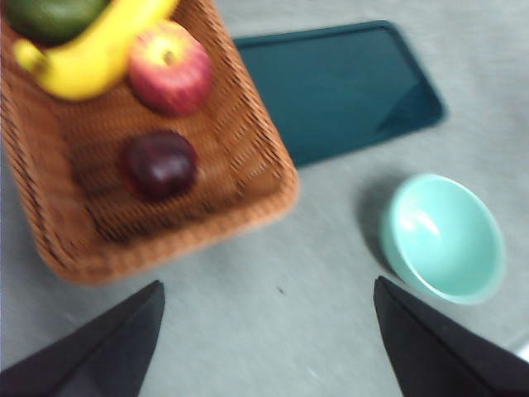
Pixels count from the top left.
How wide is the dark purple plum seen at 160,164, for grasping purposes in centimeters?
5.3 centimetres
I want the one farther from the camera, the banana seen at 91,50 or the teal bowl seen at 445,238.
the teal bowl
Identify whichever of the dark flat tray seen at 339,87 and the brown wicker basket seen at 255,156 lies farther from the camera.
the dark flat tray
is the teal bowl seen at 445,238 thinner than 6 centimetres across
no
